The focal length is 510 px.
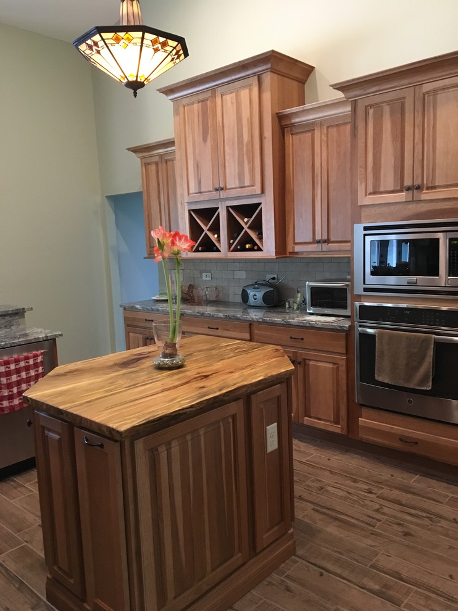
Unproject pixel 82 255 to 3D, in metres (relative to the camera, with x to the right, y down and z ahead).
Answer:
(-1.69, -0.58, 5.82)

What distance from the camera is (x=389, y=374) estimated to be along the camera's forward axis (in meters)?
3.22

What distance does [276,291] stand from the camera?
14.1ft

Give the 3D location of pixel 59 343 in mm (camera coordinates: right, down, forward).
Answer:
(-1892, 424, 5648)

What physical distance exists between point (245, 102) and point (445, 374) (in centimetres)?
245

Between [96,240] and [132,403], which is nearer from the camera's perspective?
[132,403]

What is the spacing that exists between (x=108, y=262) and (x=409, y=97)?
158 inches

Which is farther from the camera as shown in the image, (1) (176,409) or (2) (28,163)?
(2) (28,163)

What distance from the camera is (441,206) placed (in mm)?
2963

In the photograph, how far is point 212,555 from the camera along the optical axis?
2059 millimetres

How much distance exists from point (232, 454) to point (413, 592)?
999 millimetres

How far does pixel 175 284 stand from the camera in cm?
531

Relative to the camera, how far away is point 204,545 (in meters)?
2.02

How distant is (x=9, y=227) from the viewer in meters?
5.17

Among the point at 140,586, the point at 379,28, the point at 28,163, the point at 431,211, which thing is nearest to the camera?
the point at 140,586

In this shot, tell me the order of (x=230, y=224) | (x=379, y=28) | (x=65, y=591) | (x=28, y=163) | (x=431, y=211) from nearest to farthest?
(x=65, y=591) → (x=431, y=211) → (x=379, y=28) → (x=230, y=224) → (x=28, y=163)

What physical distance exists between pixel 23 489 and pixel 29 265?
2.75 m

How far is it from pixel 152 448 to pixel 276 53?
3.06 meters

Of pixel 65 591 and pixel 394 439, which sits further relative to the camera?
pixel 394 439

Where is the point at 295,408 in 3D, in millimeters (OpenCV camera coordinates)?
(498, 771, 3795)

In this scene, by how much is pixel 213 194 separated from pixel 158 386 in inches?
99.2

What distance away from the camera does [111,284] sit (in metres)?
6.07

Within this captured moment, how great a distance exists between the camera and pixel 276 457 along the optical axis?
7.65 feet
